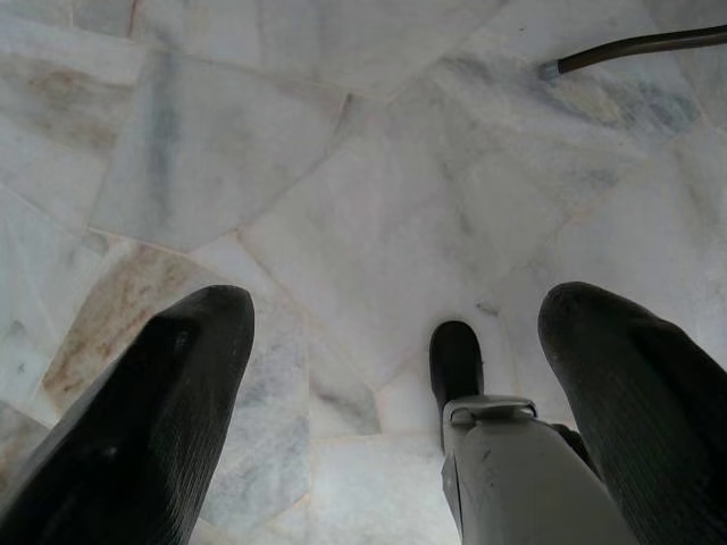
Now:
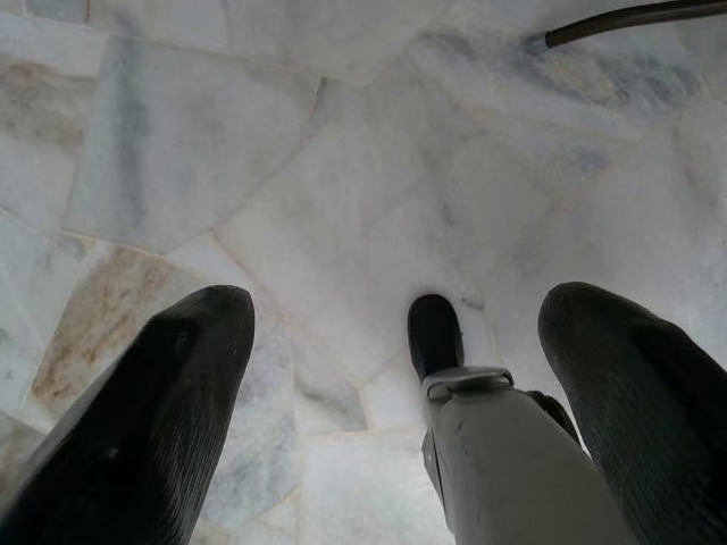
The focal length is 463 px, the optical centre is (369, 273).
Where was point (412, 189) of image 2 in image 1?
[431, 198]
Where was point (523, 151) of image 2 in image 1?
[536, 166]
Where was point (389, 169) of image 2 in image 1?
[409, 179]
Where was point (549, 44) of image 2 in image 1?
[561, 70]
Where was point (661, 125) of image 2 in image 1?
[665, 147]
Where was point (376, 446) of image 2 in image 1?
[390, 450]
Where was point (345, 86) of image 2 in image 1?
[370, 102]
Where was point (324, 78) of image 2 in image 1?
[350, 95]
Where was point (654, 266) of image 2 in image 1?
[662, 278]
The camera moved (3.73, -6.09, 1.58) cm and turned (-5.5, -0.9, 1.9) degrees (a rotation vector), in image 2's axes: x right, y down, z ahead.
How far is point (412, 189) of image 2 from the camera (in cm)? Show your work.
Same point in image 1: (431, 198)
Lens distortion: small
Corrected for the turn = (431, 198) rotated by (5.5, 0.9, -1.9) degrees = (436, 149)
Parallax in y = 149 − 189 = -40 px
Pixels from centre = 149 − 273 = -124 px
Depth = (focal length × move down − pixels from centre × move ahead) ÷ parallax = (463 × (-6.09) − (-124) × 1.58) ÷ (-40) = (-2819.67 − (-195.92)) ÷ (-40) = -2623.75 ÷ (-40) = 65.6 cm
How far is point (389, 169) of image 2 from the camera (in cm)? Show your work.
Same point in image 1: (409, 179)
Lens distortion: small
Corrected for the turn = (409, 179) rotated by (5.5, 0.9, -1.9) degrees = (413, 130)
Parallax in y = 130 − 169 = -39 px
Pixels from centre = 130 − 273 = -143 px
Depth = (focal length × move down − pixels from centre × move ahead) ÷ parallax = (463 × (-6.09) − (-143) × 1.58) ÷ (-39) = (-2819.67 − (-225.94)) ÷ (-39) = -2593.73 ÷ (-39) = 66.5 cm
